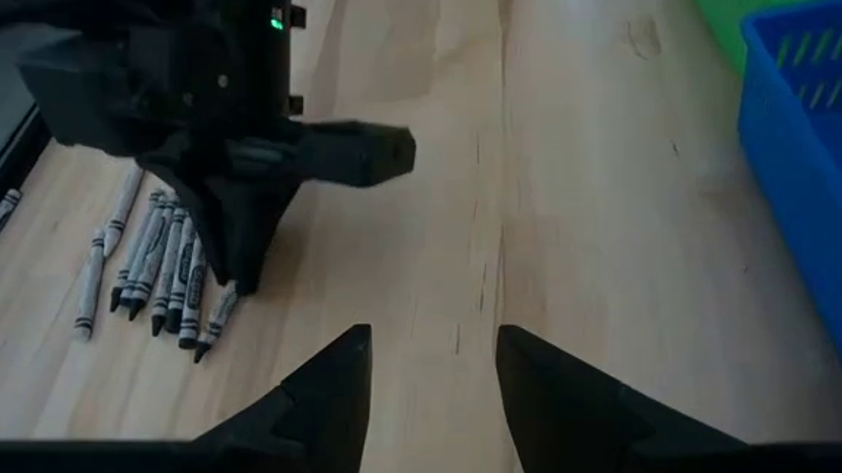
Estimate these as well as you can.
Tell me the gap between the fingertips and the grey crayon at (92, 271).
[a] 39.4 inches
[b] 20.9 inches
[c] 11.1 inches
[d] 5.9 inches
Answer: c
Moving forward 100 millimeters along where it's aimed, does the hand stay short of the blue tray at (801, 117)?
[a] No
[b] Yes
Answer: a
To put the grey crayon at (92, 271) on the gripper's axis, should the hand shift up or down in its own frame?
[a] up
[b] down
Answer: b
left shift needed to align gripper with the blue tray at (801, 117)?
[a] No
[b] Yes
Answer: a
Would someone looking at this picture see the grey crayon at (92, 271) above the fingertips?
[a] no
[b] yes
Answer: b
